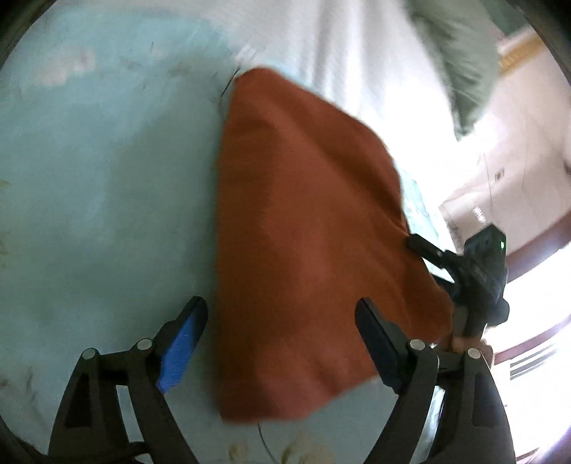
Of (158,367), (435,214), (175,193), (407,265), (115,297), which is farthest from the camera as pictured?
(435,214)

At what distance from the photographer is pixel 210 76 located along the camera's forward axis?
196 millimetres

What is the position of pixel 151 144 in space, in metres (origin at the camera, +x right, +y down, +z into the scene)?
(-0.105, -0.077, 0.144)

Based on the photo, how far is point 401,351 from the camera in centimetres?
7.1

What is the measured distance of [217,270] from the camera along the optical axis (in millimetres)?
142

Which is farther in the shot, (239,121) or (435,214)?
(435,214)

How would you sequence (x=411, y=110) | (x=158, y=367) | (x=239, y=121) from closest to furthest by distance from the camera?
(x=158, y=367) < (x=239, y=121) < (x=411, y=110)

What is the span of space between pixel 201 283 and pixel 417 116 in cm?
52.1

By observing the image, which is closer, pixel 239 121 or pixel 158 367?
pixel 158 367

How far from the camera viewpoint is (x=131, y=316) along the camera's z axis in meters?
0.098

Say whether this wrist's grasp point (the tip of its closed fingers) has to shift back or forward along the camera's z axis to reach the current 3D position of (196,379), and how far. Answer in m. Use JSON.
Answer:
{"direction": "back", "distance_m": 0.026}

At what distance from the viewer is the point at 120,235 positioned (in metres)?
0.111

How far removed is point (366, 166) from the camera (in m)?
0.237

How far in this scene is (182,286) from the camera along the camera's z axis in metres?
0.126

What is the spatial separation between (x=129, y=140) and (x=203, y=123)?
0.247ft

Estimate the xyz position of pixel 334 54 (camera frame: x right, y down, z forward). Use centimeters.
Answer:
(8.6, -30.1, 25.6)

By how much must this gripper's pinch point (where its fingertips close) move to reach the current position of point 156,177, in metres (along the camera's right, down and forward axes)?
(-0.093, -0.081, 0.010)

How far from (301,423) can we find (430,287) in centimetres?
19.9

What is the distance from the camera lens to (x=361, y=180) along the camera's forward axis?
0.787 feet

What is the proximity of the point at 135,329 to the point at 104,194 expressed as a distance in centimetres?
9.0

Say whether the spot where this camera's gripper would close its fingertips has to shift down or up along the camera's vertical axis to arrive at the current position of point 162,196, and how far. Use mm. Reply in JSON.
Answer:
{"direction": "up", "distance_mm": 66}

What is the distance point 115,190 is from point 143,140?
0.052 metres

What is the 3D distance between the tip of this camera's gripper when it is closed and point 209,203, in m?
0.089

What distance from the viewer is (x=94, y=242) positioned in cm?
9.8

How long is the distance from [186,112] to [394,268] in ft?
0.884

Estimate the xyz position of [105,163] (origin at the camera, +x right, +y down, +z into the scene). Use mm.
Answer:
(-128, -56, 115)

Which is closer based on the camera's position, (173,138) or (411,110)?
(173,138)
